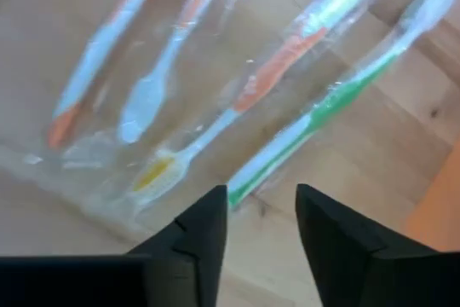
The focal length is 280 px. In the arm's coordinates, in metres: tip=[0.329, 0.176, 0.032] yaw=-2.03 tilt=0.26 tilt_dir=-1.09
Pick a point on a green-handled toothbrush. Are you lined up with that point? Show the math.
Green-handled toothbrush: pixel (328, 111)
Spot straight below the gripper: (249, 174)
Error right in the picture ≈ 0.045 m
Error up in the picture ≈ 0.033 m
Picture right, in the arm's axes = (cos(yaw), sin(yaw)) = (cos(-2.03), sin(-2.03)) = (-0.443, -0.896)
Picture up, in the arm's axes = (-sin(yaw), cos(yaw)) = (0.896, -0.443)
Move = error right * picture right + error up * picture up = 0.045 * (-0.443, -0.896) + 0.033 * (0.896, -0.443) = (0.010, -0.055) m
New position = tip + move = (0.329, 0.176) + (0.010, -0.055) = (0.339, 0.121) m
Distance to move = sqrt(0.010^2 + (-0.055)^2) = 0.056 m
Lined up (within 0.02 m)? 0.056 >= 0.02, so no
